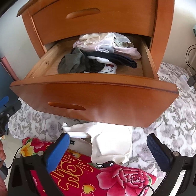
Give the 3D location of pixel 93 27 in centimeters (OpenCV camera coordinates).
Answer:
(-2.0, -20.4, 20.8)

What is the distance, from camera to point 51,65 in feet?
1.094

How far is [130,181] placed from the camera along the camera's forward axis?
0.432 ft

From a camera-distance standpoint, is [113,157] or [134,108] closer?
[134,108]

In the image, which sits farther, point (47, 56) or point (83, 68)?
point (47, 56)

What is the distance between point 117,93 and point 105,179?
17.6 centimetres

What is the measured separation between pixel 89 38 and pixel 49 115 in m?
0.384

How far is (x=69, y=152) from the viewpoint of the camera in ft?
0.841

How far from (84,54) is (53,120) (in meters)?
0.330

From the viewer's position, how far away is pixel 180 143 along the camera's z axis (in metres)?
0.233

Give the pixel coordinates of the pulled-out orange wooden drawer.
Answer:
[93,96]

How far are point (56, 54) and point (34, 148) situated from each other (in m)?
0.372

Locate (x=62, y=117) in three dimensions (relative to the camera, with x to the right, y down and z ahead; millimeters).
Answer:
(-163, 86, 396)

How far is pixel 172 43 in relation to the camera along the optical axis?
0.391 meters

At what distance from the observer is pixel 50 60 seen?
32.3 centimetres

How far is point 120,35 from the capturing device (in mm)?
221

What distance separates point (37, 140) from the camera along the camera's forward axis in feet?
0.717

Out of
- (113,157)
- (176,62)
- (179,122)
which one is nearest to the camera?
(113,157)
